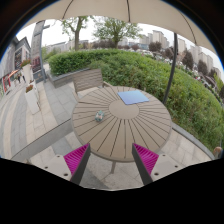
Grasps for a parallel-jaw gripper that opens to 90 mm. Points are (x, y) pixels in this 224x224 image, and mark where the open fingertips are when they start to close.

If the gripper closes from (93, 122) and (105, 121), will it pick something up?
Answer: No

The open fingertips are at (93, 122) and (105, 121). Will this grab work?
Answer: No

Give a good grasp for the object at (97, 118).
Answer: [[93, 117], [105, 117]]

